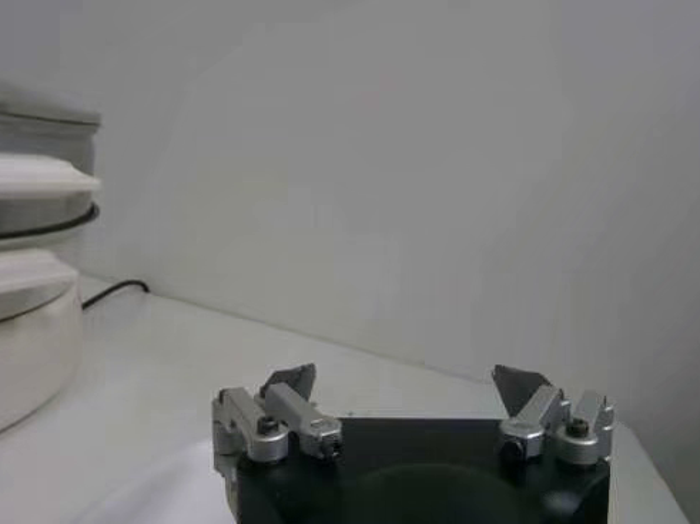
Could you estimate how far the surface at (505, 69) is from the camera?
A: 1011mm
B: 479mm
B

Does the surface at (291, 286) appear closer to the camera than the surface at (304, 504) in this picture?
A: No
B: Yes
A

How far is the surface at (281, 167) from where the picture was taken?
A: 1066mm
B: 570mm
C: 1991mm
B

What's the distance from my viewpoint to the surface at (251, 356)?
A: 528mm
B: 297mm
A

In the actual world, the surface at (119, 436) is how far from the surface at (374, 472)?
A: 673mm
B: 307mm
B

